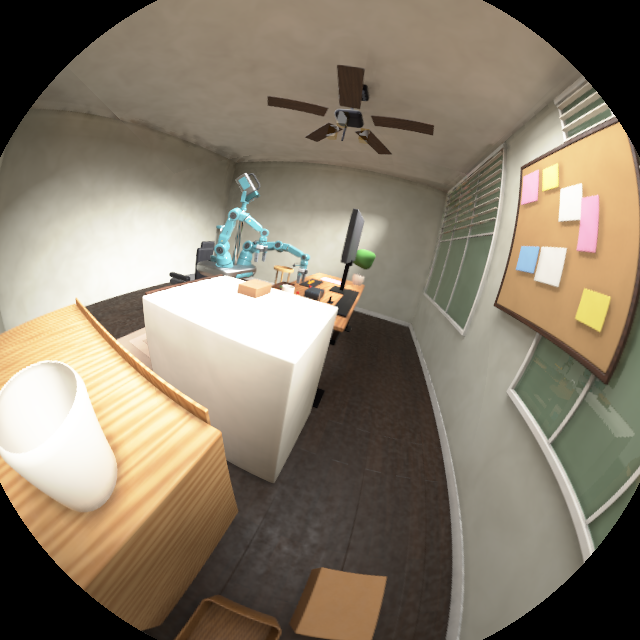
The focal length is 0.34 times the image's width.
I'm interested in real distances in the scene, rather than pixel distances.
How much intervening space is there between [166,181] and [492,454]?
18.092ft

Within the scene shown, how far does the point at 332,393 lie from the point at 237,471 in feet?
3.74

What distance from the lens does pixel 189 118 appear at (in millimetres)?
1797

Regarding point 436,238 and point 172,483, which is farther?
point 436,238

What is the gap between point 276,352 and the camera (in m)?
0.70

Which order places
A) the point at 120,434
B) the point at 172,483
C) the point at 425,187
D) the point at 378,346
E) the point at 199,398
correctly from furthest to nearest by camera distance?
the point at 425,187 → the point at 378,346 → the point at 199,398 → the point at 120,434 → the point at 172,483

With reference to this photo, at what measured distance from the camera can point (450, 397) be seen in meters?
1.70

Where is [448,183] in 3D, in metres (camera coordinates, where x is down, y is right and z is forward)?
(-2.454, 2.310, 2.866)

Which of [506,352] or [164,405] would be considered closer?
[164,405]

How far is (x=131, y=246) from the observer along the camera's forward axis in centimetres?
260.7

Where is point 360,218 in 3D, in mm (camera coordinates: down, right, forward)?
(-1067, 426, 2078)

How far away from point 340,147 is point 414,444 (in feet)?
13.69

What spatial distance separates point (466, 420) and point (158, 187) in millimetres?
5349

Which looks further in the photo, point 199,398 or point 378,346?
point 378,346

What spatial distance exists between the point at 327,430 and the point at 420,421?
0.94 meters

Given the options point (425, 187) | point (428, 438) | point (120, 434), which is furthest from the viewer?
point (425, 187)

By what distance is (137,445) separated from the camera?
321mm

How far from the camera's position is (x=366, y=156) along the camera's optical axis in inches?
116.18

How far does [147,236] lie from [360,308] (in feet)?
14.93

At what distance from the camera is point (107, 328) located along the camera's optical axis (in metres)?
1.78

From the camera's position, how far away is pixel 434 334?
2.72 m

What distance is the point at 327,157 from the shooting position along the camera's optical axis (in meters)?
3.39

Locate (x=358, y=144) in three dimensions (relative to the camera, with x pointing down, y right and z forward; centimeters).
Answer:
(-273.3, 59.9, 255.8)
